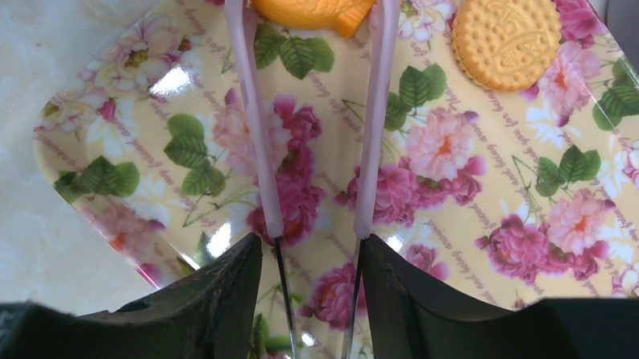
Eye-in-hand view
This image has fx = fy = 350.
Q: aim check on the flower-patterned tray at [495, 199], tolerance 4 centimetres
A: no
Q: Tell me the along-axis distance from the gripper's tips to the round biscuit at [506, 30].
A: 6.5 centimetres.
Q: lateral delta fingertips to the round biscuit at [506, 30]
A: I'd say 8.2 centimetres right.
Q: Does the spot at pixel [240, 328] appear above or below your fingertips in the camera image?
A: The spot at pixel [240, 328] appears below the fingertips in the camera image.
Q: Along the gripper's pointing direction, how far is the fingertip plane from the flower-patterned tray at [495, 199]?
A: About 2.1 centimetres along the axis.
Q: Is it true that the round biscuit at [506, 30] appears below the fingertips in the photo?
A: No.
